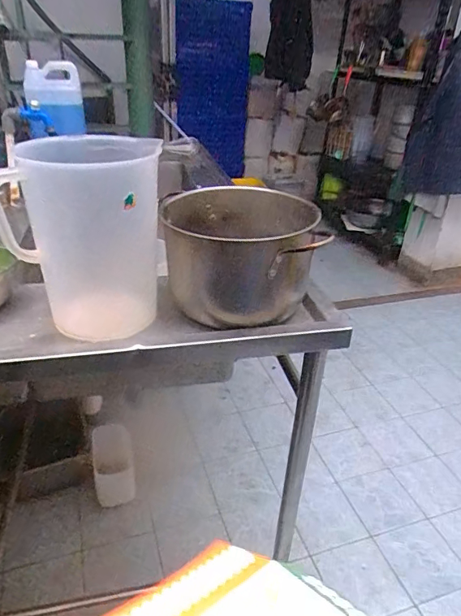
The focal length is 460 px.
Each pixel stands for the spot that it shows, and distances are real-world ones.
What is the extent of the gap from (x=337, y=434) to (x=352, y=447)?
70mm

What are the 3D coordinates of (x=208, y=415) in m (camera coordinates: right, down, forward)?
(-0.082, 0.410, 1.735)

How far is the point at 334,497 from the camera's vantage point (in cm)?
144.0

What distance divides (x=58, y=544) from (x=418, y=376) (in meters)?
1.509

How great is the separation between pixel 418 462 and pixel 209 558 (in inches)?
60.19

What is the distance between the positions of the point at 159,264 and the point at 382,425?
1.307 meters

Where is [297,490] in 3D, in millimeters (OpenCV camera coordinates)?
(138, 375, 938)

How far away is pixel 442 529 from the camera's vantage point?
1.354m

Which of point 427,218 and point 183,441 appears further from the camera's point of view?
point 427,218

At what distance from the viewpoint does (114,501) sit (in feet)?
4.469

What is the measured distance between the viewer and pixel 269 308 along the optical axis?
0.697m

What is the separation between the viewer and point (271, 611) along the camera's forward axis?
0.707 feet

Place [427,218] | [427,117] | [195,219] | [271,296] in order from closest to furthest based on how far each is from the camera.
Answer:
[271,296] < [195,219] < [427,117] < [427,218]

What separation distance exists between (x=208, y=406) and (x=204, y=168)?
36.28 inches

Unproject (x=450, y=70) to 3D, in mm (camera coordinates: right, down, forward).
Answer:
(968, -1043, 2001)

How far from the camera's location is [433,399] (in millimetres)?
1825

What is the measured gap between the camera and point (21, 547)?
1259mm

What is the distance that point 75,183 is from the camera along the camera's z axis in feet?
1.982

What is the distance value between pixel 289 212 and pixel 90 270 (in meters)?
0.355

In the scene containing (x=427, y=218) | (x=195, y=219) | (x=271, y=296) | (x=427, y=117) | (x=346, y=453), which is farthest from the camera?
(x=427, y=218)

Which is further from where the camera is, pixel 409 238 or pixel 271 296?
pixel 409 238

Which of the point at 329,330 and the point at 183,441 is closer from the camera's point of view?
the point at 329,330

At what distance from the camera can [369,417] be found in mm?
1750
